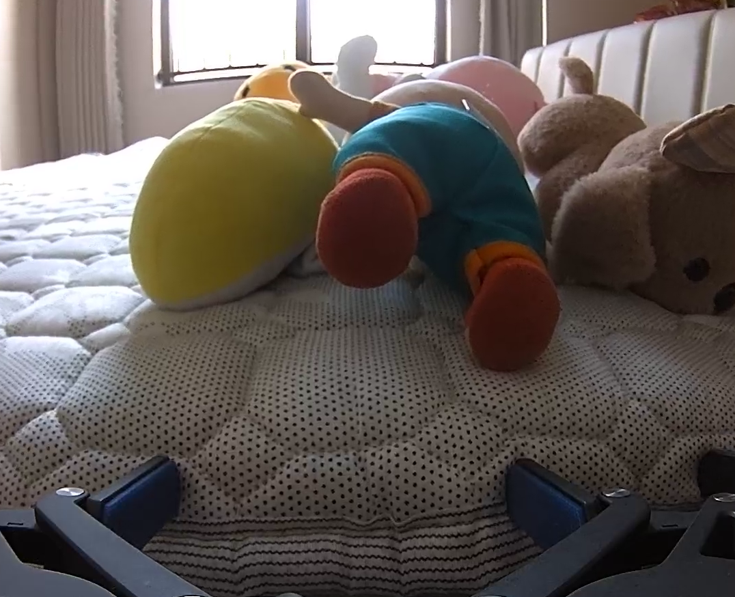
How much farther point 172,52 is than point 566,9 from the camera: 79 cm.
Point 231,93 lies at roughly 219 cm from the camera.
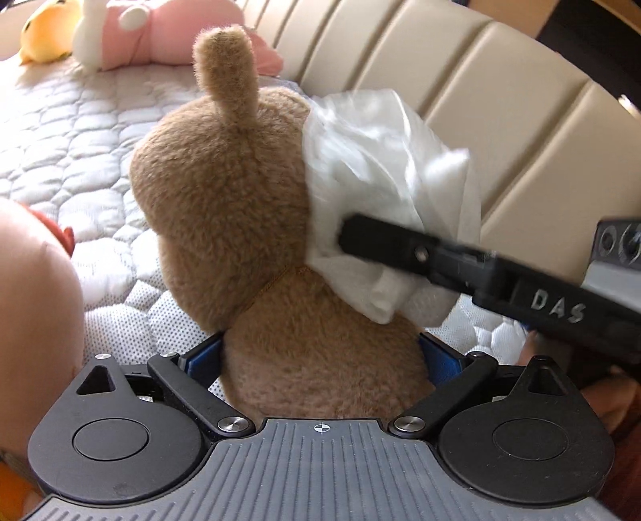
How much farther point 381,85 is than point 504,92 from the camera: 16 cm.
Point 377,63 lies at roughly 48 cm from the camera.
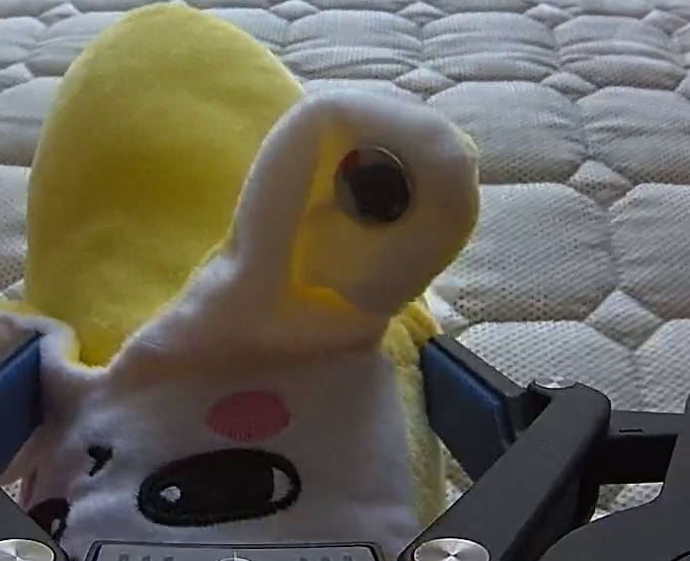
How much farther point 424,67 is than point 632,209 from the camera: 7 cm.
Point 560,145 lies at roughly 31 cm from the camera.
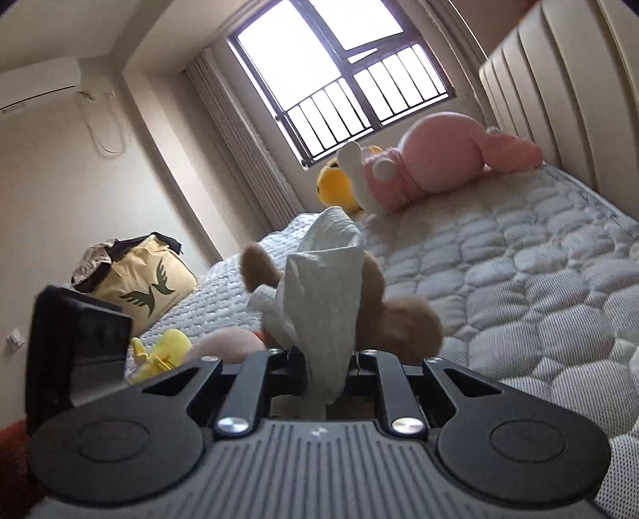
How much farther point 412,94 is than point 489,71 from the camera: 114 cm.
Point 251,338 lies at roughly 30 cm from the camera.
